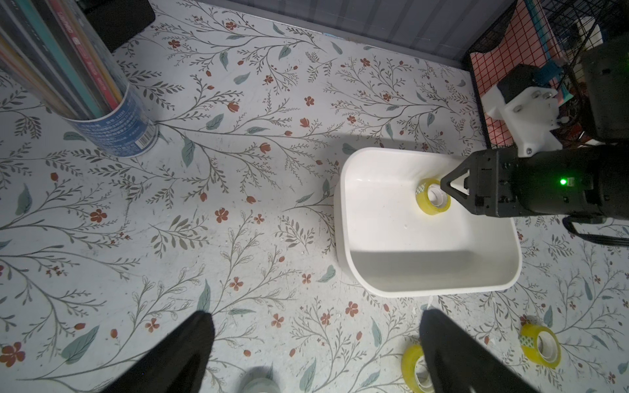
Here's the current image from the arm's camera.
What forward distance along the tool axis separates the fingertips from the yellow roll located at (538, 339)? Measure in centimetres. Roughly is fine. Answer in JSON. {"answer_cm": 14}
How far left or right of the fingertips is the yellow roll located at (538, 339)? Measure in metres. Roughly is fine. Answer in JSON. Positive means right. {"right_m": 0.34}
